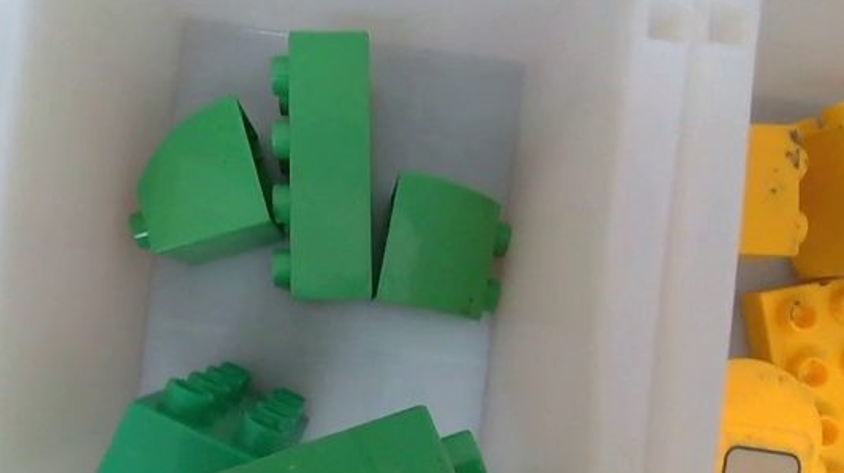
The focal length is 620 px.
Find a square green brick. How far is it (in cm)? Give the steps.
Location: (448, 231)
Endpoints: (434, 309), (458, 183)
Apparent size = √((458 - 434)² + (309 - 183)²) = 128 px
True size ≈ 3.1 cm
Depth = focal length · true size / apparent size = 620 · 3.1 / 128 = 15.0 cm
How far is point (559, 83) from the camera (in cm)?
14.2
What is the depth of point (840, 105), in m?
0.157
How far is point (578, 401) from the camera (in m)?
0.108
